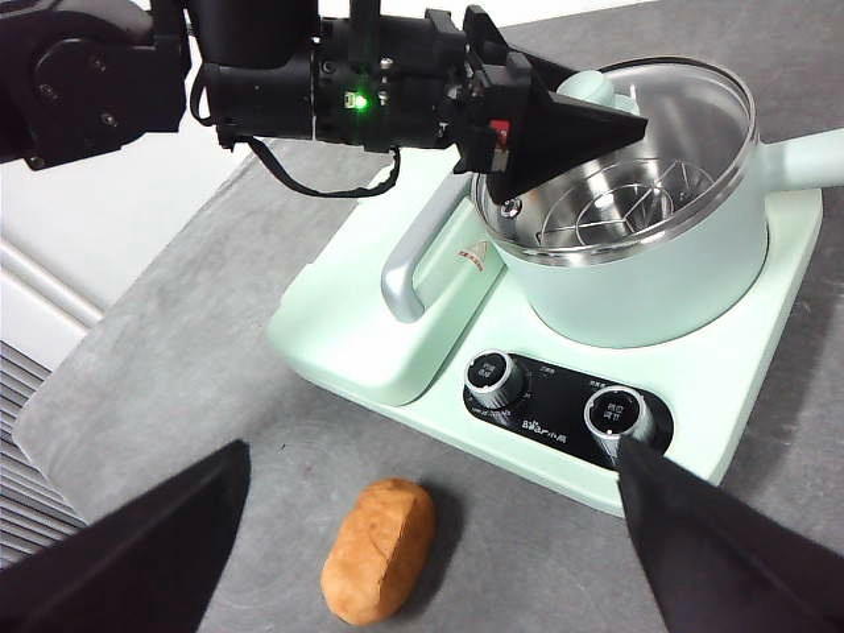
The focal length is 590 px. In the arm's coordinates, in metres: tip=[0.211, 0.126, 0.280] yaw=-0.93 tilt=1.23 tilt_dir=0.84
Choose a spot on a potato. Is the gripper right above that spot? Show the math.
Potato: at (379, 551)
Going straight down, the gripper lands: below the image
Offset right in the image ≈ -0.149 m
Offset up in the image ≈ 0.095 m
Image right, in the arm's axes = (cos(yaw), sin(yaw)) = (cos(-0.93), sin(-0.93)) = (0.598, -0.802)
Image up, in the arm's axes = (-sin(yaw), cos(yaw)) = (0.802, 0.598)
Move = offset right × image right + offset up × image up = -0.149 × (0.598, -0.802) + 0.095 × (0.802, 0.598) = (-0.013, 0.176) m
New position = tip + move = (0.211, 0.126) + (-0.013, 0.176) = (0.198, 0.302) m
Distance to move = √((-0.013)² + 0.176²) = 0.176 m
Lined up (within 0.02 m)? 0.176 ≥ 0.02, so no
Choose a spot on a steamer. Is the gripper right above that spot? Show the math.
Steamer: at (646, 282)
Going straight down, the gripper lands: below the image
Offset right in the image ≈ 0.052 m
Offset up in the image ≈ 0.171 m
Image right, in the arm's axes = (cos(yaw), sin(yaw)) = (cos(-0.93), sin(-0.93)) = (0.598, -0.802)
Image up, in the arm's axes = (-sin(yaw), cos(yaw)) = (0.802, 0.598)
Move = offset right × image right + offset up × image up = 0.052 × (0.598, -0.802) + 0.171 × (0.802, 0.598) = (0.168, 0.061) m
New position = tip + move = (0.211, 0.126) + (0.168, 0.061) = (0.379, 0.187) m
Distance to move = √(0.168² + 0.061²) = 0.179 m
Lined up (within 0.02 m)? 0.179 ≥ 0.02, so no
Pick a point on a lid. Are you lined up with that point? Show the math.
Lid: at (661, 145)
Going straight down, the gripper lands: below the image
Offset right in the image ≈ 0.086 m
Offset up in the image ≈ 0.260 m
Image right, in the arm's axes = (cos(yaw), sin(yaw)) = (cos(-0.93), sin(-0.93)) = (0.598, -0.802)
Image up, in the arm's axes = (-sin(yaw), cos(yaw)) = (0.802, 0.598)
Move = offset right × image right + offset up × image up = 0.086 × (0.598, -0.802) + 0.260 × (0.802, 0.598) = (0.260, 0.087) m
New position = tip + move = (0.211, 0.126) + (0.260, 0.087) = (0.471, 0.213) m
Distance to move = √(0.260² + 0.087²) = 0.274 m
Lined up (within 0.02 m)? 0.274 ≥ 0.02, so no
